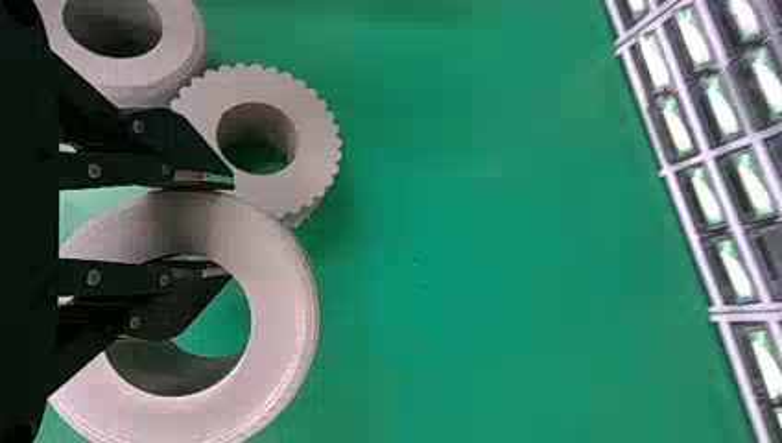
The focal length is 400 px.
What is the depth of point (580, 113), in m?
0.435
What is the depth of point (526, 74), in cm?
42.1
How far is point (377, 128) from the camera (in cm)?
33.9
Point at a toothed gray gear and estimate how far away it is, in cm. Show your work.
Position in the image: (286, 192)
Opposite edges: (220, 66), (318, 203)
Size in the image = √((318 - 220)² + (203 - 66)²) = 168 px
Actual size ≈ 10.5 cm
Depth = focal length × actual size / size in the image = 400 × 10.5 / 168 = 25.0 cm
